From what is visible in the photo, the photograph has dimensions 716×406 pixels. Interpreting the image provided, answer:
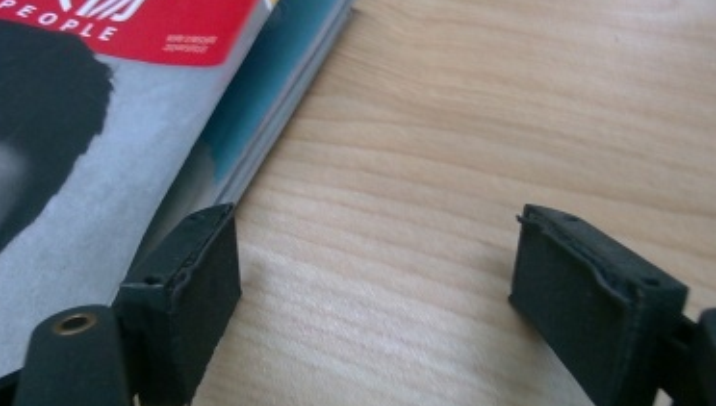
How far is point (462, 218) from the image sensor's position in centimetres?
11.8

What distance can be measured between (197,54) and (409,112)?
0.071 meters

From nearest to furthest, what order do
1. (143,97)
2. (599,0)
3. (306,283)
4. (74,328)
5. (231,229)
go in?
(74,328), (231,229), (306,283), (143,97), (599,0)

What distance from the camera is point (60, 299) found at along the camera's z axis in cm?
8.9

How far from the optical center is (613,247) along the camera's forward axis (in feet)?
0.236

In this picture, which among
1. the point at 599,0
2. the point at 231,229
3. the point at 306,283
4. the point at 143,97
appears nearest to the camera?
the point at 231,229

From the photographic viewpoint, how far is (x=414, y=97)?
0.458 feet

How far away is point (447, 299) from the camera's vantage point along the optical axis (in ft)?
0.353

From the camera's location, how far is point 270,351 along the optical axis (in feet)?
0.336

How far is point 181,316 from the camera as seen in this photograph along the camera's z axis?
6.4cm

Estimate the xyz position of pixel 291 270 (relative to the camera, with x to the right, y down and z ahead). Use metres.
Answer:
(-0.018, 0.018, 0.111)

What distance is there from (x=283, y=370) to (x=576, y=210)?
0.090m

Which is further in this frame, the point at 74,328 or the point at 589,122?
the point at 589,122

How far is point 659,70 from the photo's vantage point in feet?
0.476

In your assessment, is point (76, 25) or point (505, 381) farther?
point (76, 25)

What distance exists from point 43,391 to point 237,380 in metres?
0.055

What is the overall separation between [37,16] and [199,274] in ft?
0.485

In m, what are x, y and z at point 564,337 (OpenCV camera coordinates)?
(0.037, 0.024, 0.076)

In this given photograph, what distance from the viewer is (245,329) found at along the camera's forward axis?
0.105 m

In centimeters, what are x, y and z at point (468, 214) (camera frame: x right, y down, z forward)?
(3.1, 0.3, 11.9)

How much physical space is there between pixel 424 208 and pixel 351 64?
0.061 m

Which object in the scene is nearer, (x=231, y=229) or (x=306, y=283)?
(x=231, y=229)
